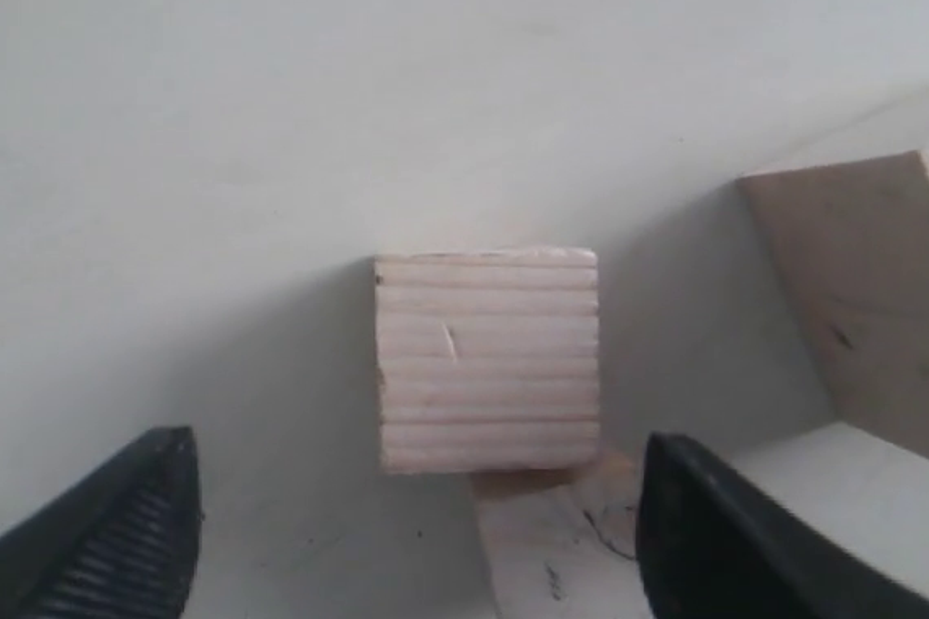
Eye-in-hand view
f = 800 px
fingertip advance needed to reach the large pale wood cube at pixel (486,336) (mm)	61
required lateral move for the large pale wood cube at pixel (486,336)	right
